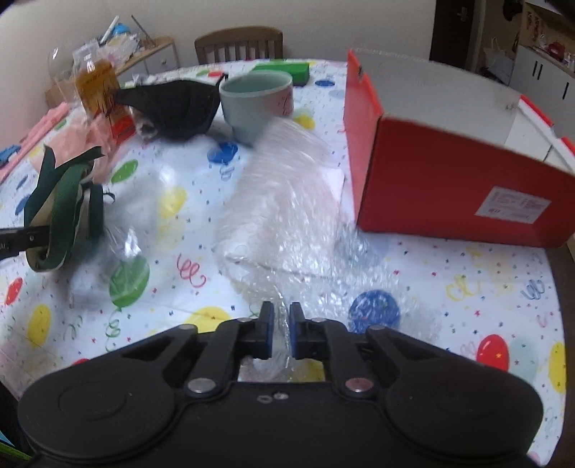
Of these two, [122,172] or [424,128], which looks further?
[122,172]

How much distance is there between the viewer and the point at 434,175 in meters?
0.155

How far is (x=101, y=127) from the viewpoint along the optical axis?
0.290m

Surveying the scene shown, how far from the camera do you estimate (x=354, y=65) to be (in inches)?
8.41

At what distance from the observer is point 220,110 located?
359mm

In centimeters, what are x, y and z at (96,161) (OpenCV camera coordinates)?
(-23.3, -10.6, 26.6)

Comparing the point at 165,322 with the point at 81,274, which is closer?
the point at 165,322

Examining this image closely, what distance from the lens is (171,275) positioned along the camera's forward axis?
205 millimetres

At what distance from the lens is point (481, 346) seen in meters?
0.147

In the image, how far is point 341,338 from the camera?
0.089 m

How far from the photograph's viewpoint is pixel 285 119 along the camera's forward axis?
0.276 metres

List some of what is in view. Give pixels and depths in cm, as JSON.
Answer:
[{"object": "wooden chair", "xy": [239, 45], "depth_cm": 97.5}, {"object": "open red box", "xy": [449, 173], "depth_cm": 14.9}]

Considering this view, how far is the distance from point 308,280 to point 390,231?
0.268 feet

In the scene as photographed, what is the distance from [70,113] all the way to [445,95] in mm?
917

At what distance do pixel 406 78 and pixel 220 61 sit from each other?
1.140m

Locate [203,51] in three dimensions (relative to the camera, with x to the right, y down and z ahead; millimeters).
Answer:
(-371, -913, 978)

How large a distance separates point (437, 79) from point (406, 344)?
333 mm

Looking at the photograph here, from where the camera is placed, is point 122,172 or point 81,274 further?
point 122,172
